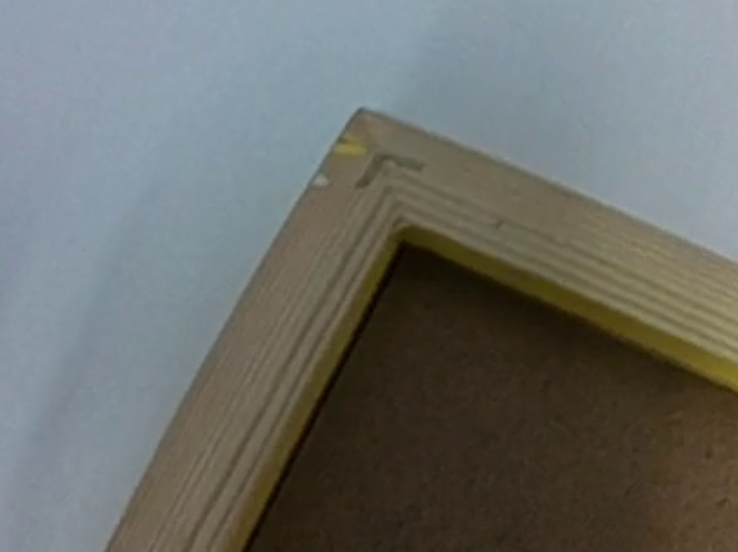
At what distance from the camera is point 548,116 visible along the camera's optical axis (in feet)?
0.467

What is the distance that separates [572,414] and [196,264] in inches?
2.66

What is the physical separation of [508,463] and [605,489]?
0.015m

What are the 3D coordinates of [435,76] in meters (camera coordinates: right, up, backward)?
(0.012, 0.037, -0.148)

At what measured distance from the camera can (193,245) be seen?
0.455 feet

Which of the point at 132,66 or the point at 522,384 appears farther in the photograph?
the point at 132,66

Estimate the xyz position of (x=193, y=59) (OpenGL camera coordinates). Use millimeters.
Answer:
(-35, 43, -155)

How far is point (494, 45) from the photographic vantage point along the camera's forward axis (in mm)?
150

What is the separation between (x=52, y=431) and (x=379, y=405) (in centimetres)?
5.7

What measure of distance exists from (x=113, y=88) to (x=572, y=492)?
0.114 m

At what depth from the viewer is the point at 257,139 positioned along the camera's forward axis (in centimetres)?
14.6

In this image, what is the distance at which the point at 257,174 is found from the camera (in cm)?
14.3

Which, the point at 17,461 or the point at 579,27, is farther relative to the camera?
the point at 579,27

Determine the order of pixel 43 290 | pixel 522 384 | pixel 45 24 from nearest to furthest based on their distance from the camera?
pixel 522 384 → pixel 43 290 → pixel 45 24

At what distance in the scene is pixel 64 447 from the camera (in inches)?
5.01

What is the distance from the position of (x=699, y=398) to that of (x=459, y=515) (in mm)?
40

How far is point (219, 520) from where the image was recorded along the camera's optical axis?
10.7 centimetres

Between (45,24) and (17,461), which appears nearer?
(17,461)

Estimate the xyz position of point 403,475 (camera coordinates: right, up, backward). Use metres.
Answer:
(0.005, -0.028, -0.113)

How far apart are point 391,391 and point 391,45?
0.229ft

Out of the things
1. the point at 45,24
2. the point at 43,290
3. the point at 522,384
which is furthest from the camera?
the point at 45,24

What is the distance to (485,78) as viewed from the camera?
0.147 meters

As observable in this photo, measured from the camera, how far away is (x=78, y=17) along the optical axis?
16.3 centimetres
